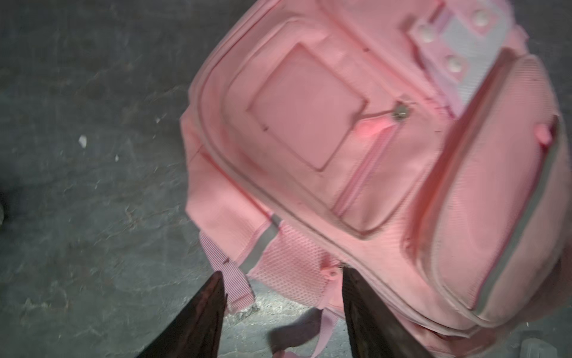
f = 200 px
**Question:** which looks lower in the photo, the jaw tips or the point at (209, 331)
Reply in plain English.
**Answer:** In the photo, the point at (209, 331) appears lower than the jaw tips.

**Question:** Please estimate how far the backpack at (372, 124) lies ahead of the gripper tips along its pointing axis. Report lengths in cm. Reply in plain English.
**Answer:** The remaining forward travel before the fingers are even with the backpack at (372, 124) is 10.5 centimetres.

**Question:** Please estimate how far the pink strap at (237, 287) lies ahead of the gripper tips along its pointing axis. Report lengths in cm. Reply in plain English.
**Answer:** The remaining forward travel before the fingers are even with the pink strap at (237, 287) is 8.2 centimetres.

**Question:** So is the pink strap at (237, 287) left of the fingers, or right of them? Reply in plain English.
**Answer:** Relative to the end effector, the pink strap at (237, 287) falls on the left.

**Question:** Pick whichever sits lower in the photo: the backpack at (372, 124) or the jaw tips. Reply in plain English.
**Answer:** The jaw tips are lower in the photo.

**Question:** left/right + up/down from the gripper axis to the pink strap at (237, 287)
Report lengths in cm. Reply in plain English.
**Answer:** To line the gripper up with the pink strap at (237, 287) in its own frame, it should move 5.3 centimetres left and 11.8 centimetres down.

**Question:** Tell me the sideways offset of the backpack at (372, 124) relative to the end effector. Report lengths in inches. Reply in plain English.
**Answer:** The off-center distance of the backpack at (372, 124) from the gripper centerline is 2.9 inches right.

